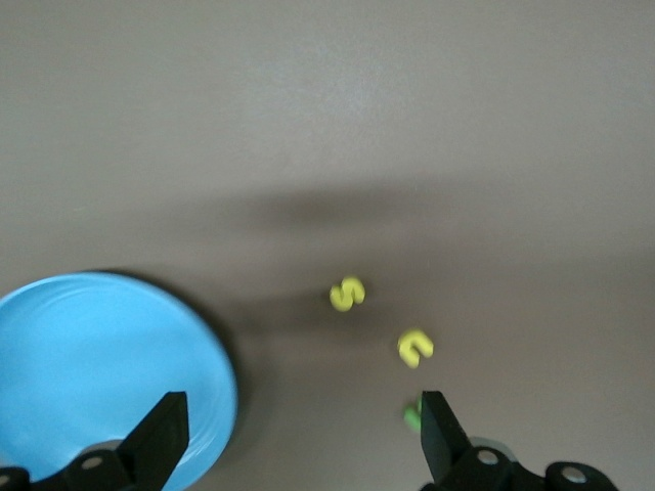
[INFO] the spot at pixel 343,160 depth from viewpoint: 28.6 cm
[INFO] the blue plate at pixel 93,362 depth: 31.2 cm
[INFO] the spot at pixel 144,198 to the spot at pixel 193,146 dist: 5.3 cm
